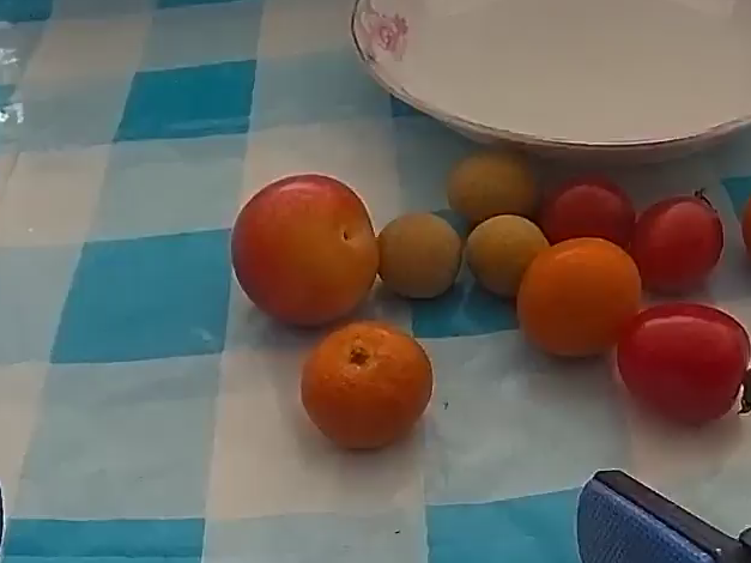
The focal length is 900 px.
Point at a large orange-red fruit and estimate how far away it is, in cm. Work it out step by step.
Position in the image: (301, 236)
Edges: (235, 273), (371, 228)
Size in pixels = √((371 - 235)² + (273 - 228)²) = 143 px
Actual size ≈ 4.1 cm
Distance from the camera = focal length × actual size / size in pixels = 900 × 4.1 / 143 = 25.8 cm
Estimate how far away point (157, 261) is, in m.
0.302
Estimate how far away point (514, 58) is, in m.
0.345
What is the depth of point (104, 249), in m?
0.311
